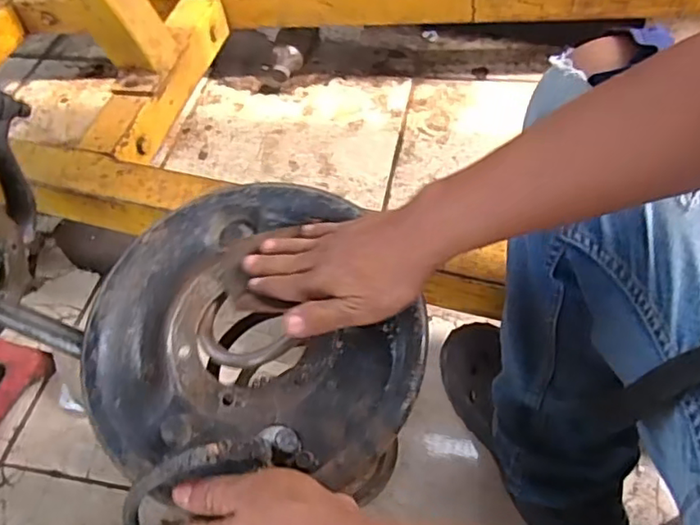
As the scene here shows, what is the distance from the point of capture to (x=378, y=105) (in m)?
1.106

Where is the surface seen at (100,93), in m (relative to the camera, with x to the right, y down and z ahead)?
(-0.499, -0.337, 1.200)

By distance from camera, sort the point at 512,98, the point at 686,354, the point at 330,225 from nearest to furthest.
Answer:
the point at 686,354
the point at 330,225
the point at 512,98

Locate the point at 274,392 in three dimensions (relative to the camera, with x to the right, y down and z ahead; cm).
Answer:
(-5.8, 10.0, 46.1)

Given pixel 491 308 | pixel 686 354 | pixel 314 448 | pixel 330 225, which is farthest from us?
pixel 491 308

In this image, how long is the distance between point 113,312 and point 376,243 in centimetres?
23.7

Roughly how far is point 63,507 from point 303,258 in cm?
47.7

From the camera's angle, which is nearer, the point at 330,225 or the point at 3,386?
the point at 330,225

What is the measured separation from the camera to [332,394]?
45.6cm

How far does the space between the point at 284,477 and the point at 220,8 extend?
0.909m

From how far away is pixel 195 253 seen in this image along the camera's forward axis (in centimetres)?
53.0

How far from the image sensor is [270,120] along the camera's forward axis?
3.618 ft

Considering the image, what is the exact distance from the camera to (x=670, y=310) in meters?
0.411

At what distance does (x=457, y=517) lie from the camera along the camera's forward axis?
2.162 ft

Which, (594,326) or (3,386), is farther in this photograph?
(3,386)

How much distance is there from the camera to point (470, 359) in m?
0.723

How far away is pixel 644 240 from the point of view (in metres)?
0.428

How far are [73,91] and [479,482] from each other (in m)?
1.056

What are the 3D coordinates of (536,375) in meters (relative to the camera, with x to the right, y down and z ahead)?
(0.172, 0.104, 0.555)

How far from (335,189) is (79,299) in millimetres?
427

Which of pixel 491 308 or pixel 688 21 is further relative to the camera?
pixel 688 21

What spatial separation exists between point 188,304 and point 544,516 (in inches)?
16.30

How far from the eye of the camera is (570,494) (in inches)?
21.81
